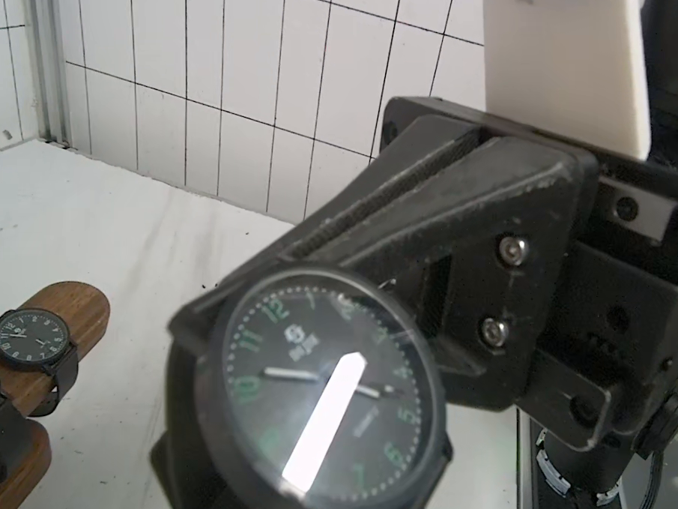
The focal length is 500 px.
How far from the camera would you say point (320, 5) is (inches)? About 24.3in from the camera.
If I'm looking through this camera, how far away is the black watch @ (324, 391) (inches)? The depth is 3.2in.
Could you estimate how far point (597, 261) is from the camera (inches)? Around 4.8in.
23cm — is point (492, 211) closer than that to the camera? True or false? true
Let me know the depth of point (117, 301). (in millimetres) About 497mm from the camera.
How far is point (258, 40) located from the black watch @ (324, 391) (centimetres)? About 65.4cm.
